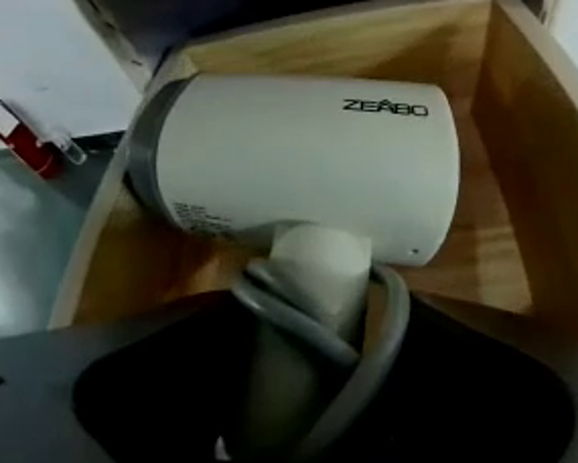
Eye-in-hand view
Q: What's the distance from my viewpoint to the spot at pixel x=382, y=161? A rough figure will do. Write numbers in words.
A: eight centimetres
Q: Estimate the distance that separates the spot at pixel x=313, y=149 and the spot at pixel x=357, y=327. A rough figure will do. Write numbers in words.
A: five centimetres
Q: farther from camera: the spot at pixel x=313, y=149 or the spot at pixel x=33, y=163?
A: the spot at pixel x=33, y=163
Q: For this image, determine the depth of the spot at pixel x=366, y=165. A rough figure will do. Write numbers in words.
A: eight centimetres
Q: depth of the spot at pixel x=357, y=327
A rough figure will do. Write numbers in words.
A: nine centimetres
Q: What's the camera depth reading for the spot at pixel x=335, y=124? A rough figure will do. Write numbers in words.
A: eight centimetres
